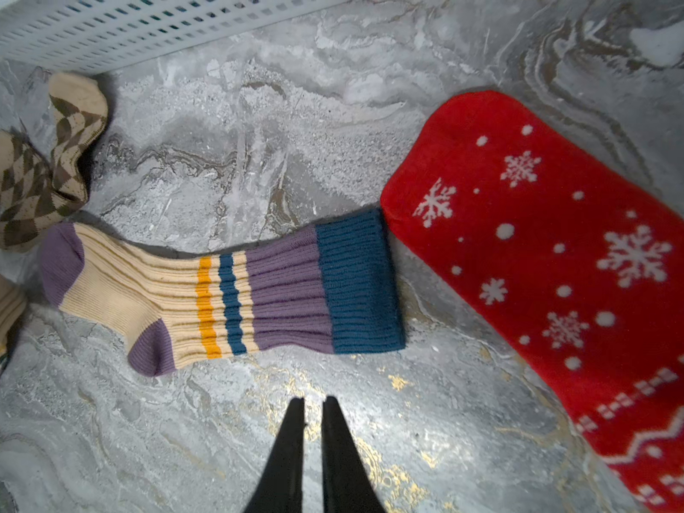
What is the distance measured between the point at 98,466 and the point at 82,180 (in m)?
0.245

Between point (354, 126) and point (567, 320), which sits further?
point (354, 126)

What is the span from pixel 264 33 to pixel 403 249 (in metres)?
0.171

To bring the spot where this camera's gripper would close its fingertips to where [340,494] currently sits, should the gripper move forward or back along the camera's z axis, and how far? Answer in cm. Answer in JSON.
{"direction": "back", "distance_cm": 3.5}

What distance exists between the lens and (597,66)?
14.2 cm

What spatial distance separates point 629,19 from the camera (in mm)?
139

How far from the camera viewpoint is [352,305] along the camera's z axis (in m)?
0.167

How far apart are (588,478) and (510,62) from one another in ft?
0.613

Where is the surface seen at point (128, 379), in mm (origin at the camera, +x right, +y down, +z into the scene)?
(-184, 99, 232)

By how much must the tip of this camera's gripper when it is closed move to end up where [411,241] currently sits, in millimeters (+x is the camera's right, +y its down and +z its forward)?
(45, -57, 64)

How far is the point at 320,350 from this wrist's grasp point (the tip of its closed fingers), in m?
0.081

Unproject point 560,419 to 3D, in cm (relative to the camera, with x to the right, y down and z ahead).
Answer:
(10.1, 7.0, 14.4)

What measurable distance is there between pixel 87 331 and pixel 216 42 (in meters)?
0.263

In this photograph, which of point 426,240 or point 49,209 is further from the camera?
point 49,209

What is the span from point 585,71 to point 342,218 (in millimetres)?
133

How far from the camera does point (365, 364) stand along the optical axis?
17.2cm

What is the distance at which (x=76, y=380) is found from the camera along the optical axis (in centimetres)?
25.3

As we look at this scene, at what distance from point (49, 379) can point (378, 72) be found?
39.6 centimetres

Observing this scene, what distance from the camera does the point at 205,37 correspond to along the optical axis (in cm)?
20.4

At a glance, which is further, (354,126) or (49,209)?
(49,209)

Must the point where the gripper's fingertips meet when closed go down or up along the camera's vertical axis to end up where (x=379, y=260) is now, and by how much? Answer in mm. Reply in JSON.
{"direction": "up", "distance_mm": 47}

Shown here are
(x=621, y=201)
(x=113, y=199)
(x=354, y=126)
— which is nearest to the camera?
(x=621, y=201)

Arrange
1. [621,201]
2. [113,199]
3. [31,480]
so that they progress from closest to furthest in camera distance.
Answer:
[621,201] < [113,199] < [31,480]

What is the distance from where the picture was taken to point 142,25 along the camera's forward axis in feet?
0.598

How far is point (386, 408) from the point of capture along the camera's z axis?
0.167 meters

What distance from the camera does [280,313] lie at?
18.5 centimetres

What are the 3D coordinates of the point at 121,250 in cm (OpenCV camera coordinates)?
(-19.0, -0.5, 23.2)
